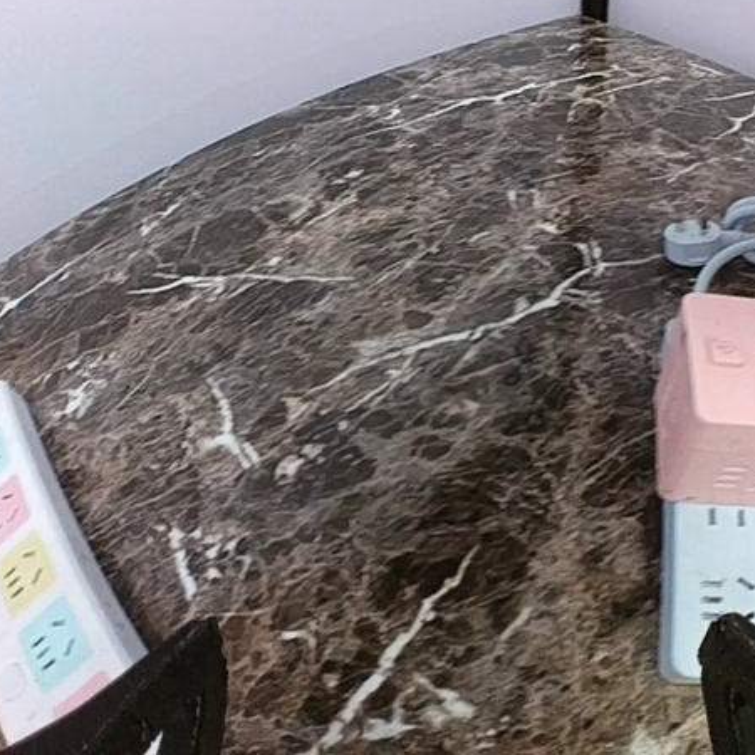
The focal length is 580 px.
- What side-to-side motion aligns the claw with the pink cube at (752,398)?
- right by 9.4 centimetres
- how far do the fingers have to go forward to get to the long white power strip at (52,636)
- 5.4 centimetres
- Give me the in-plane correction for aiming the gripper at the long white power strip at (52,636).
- left by 17.5 centimetres; down by 9.6 centimetres
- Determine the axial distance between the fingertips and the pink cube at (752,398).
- 9.0 centimetres
